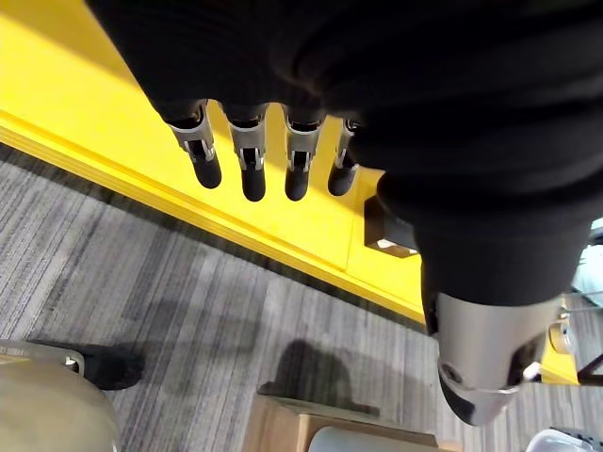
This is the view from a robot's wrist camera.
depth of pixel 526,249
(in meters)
0.060 m
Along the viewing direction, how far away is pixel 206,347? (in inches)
23.5 in
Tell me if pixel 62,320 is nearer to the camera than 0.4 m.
No
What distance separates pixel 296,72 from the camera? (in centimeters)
6.7 cm
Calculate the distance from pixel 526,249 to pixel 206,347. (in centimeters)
63.9 cm
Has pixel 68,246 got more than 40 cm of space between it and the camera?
Yes
